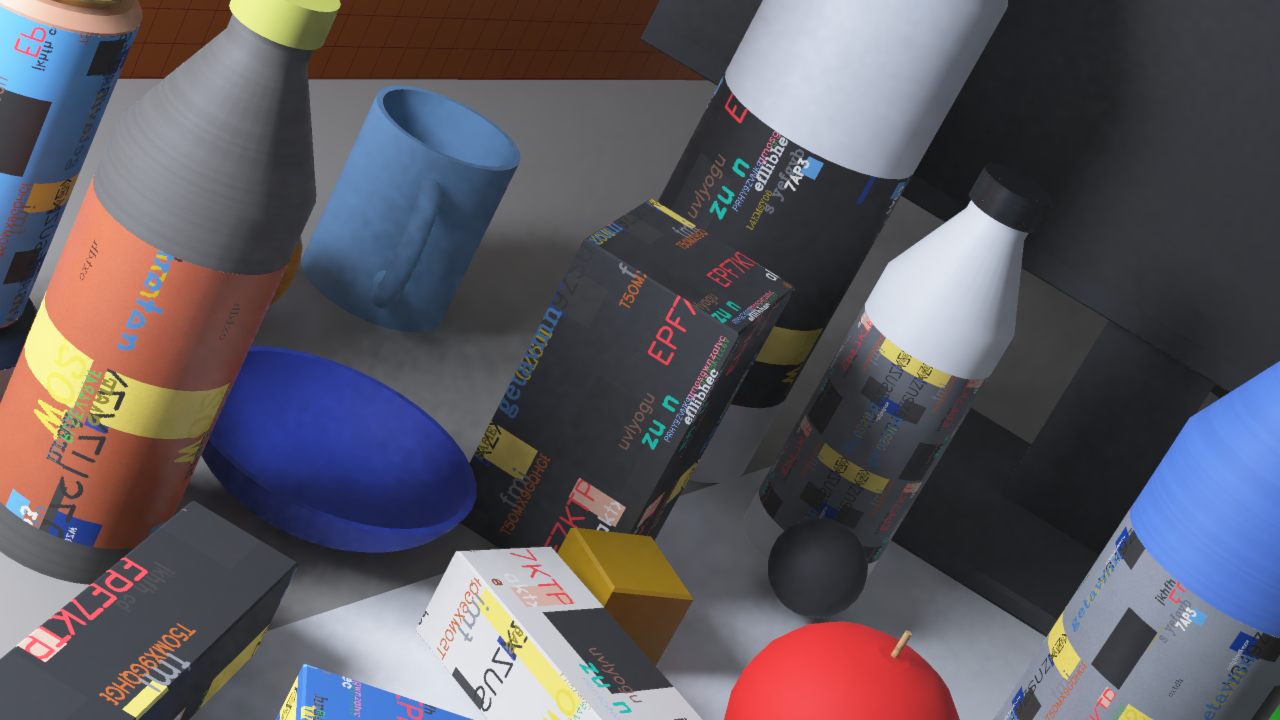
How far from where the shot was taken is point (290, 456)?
2.981ft

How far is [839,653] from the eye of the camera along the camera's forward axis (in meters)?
0.822

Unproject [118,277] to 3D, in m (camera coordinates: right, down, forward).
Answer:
(-0.157, -0.025, 0.743)

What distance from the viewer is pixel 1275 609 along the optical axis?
0.787 metres

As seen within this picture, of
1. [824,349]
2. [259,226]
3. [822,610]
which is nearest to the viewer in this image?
[259,226]

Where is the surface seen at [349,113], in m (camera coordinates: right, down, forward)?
(-0.143, -0.122, 1.221)

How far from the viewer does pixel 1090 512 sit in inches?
45.13

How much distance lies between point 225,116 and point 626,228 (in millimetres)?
214

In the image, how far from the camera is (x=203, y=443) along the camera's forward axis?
792 mm

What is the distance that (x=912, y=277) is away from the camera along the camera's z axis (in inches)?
38.30

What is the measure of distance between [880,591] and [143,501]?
36.8 cm

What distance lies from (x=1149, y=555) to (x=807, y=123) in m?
0.253

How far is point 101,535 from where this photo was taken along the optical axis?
78.3cm

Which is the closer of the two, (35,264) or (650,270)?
(35,264)

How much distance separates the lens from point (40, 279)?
0.944 m

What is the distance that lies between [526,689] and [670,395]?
12.9 cm

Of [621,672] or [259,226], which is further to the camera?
[621,672]
